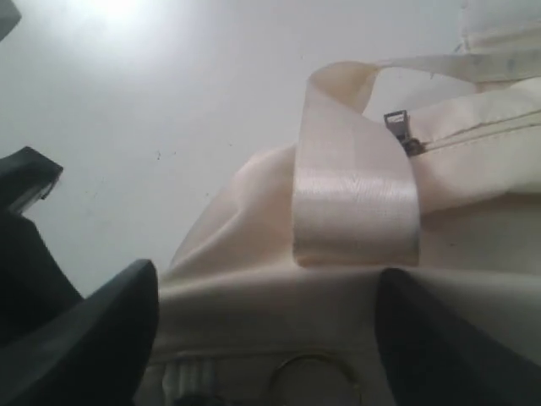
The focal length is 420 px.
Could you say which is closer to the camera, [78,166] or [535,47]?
[535,47]

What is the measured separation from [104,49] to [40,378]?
43.9 cm

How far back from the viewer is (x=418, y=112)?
0.20 meters

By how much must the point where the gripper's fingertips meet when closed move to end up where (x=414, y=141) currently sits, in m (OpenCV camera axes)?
(0.064, -0.051, 0.062)

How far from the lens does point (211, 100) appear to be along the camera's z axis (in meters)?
0.35

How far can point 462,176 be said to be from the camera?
6.24 inches

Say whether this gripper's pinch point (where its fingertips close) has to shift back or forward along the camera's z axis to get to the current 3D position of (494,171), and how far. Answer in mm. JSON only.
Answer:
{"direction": "forward", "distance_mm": 34}

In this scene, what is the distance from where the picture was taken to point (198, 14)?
399 millimetres

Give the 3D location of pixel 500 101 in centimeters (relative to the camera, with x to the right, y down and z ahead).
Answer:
(9.9, -3.6, 18.0)

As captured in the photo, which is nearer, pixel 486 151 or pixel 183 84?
pixel 486 151

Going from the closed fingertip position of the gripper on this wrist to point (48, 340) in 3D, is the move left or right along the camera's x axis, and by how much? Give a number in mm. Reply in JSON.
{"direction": "left", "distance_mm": 39}

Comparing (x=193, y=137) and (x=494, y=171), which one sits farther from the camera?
(x=193, y=137)

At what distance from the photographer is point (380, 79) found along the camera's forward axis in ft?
0.96

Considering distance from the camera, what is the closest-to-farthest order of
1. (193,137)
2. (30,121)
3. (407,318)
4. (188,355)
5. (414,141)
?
(407,318)
(188,355)
(414,141)
(193,137)
(30,121)

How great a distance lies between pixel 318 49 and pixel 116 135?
200mm

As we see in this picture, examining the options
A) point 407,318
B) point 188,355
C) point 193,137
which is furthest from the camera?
point 193,137

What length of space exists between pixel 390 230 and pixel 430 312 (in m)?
0.03

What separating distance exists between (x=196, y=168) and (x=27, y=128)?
0.23m

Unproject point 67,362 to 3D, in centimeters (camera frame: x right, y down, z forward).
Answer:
(-3.3, 2.9, 6.9)

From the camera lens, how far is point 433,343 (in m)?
0.09

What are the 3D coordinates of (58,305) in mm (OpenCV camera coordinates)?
(-57, 32, 113)

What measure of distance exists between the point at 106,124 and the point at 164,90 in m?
0.07

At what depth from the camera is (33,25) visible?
523 mm

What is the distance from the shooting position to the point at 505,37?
0.26m

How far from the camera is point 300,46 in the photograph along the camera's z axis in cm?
33.3

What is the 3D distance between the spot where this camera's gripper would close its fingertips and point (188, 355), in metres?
0.03

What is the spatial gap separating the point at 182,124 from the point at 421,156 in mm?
234
